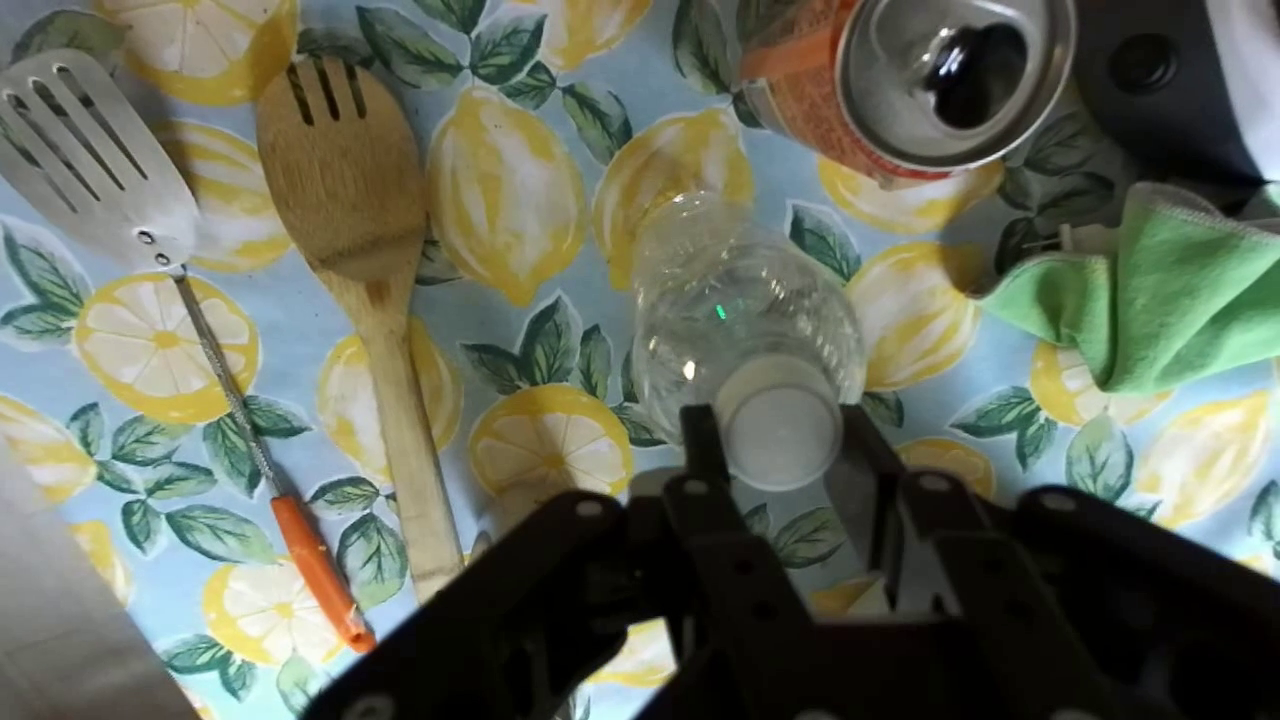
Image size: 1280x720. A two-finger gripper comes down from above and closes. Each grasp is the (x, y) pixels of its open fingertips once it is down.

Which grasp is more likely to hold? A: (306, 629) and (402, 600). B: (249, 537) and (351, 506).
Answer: B

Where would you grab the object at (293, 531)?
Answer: [[260, 513], [325, 495]]

